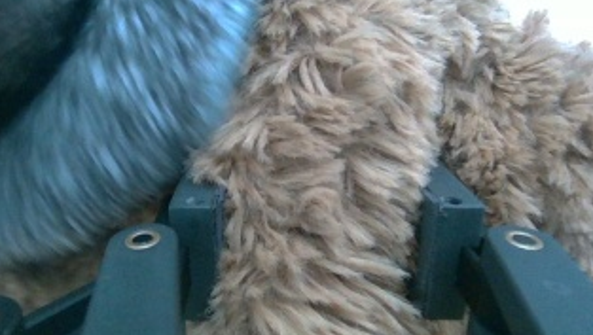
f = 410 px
From where this photo was taken, how far away is pixel 575,57? Reply in plain English.
Answer: 9.3cm from the camera.
At what distance from the camera does pixel 415,190 appear? Reply in plain English.
Answer: I'd estimate 7.9cm.
Say the depth of pixel 372,27. Reply in plain English.
Answer: About 8.0cm from the camera.
Tell me the distance between the camera and pixel 118,10. Reply in plain English.
Answer: It's roughly 9.5cm from the lens.
